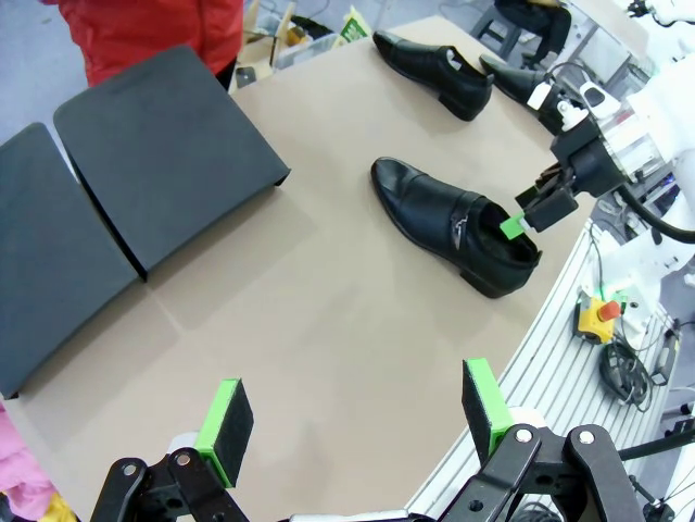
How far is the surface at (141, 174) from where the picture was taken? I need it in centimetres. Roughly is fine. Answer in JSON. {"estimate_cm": 40}
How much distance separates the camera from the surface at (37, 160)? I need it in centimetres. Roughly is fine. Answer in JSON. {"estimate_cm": 34}
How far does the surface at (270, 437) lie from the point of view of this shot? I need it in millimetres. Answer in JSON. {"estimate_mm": 403}
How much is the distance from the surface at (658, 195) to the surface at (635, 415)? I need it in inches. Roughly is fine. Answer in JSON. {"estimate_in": 82}
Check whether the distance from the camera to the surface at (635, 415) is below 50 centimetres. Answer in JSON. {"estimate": false}
